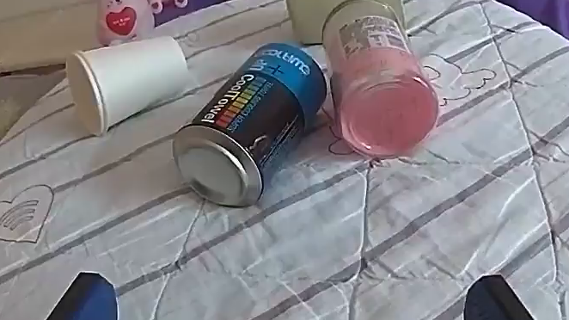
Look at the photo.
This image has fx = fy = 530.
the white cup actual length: 10.3 cm
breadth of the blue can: 5.7 cm
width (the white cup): 5.9 cm
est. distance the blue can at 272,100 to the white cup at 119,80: 15.0 cm
